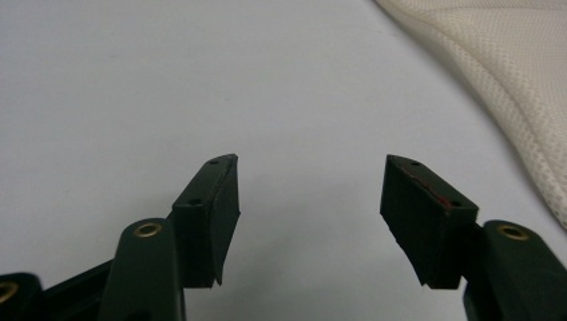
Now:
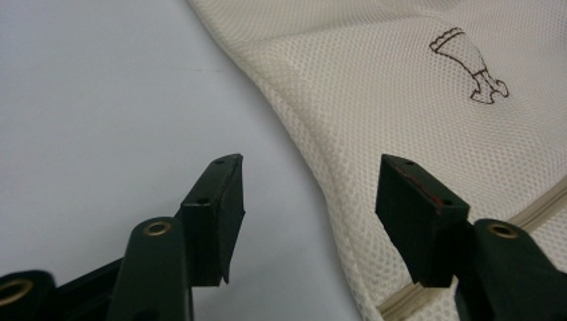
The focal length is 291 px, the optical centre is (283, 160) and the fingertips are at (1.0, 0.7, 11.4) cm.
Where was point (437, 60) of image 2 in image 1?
out of view
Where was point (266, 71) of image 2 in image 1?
[452, 29]
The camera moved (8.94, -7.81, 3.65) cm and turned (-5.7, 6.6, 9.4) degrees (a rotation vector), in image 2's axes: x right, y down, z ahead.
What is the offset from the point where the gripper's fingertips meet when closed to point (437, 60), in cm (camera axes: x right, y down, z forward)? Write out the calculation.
In image 1: out of view, so can't triangulate
Depth ~ 23.0 cm
Right of the camera ~ 12.3 cm
Down from the camera ~ -8.0 cm
From the fingertips = (right, down, depth) - fingertips = (12.3, -8.0, 23.0) - (1.0, 0.7, 11.4) = (11.3, -8.7, 11.6) cm
Would the fingertips close on that exact spot? no
